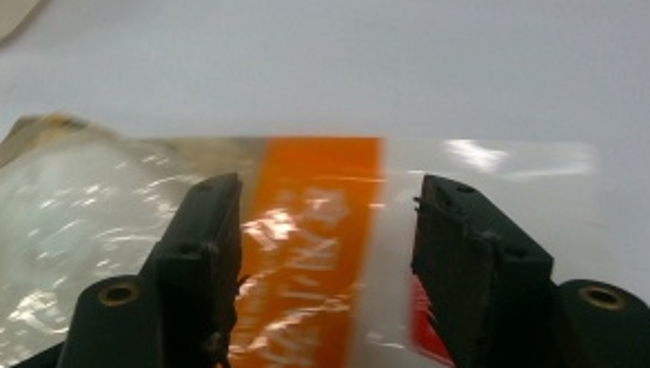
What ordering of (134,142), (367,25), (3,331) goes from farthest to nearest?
(367,25) → (134,142) → (3,331)

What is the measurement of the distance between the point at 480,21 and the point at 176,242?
8.24 inches

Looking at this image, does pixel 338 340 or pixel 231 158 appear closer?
pixel 338 340

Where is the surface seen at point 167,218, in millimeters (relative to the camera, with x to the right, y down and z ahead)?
(-47, 10, 140)

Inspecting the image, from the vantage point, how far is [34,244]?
0.13 metres

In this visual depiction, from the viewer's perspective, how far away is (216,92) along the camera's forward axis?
8.10 inches

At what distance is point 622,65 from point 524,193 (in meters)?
0.09

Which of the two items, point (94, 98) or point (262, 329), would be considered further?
point (94, 98)

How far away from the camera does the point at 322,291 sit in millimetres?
138

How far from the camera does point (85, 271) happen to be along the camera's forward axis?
0.13 meters

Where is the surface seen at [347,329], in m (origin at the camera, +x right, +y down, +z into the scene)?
(0.006, 0.040, 0.134)

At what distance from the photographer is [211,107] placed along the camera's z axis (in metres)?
0.20

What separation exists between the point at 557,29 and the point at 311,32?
0.380 feet

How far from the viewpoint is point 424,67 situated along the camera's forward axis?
220 mm

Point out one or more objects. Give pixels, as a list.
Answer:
- packet (145, 249)
- orange printed band (307, 293)

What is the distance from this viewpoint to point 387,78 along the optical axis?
215mm

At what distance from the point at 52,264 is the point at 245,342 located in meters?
0.06

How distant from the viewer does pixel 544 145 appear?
199 mm
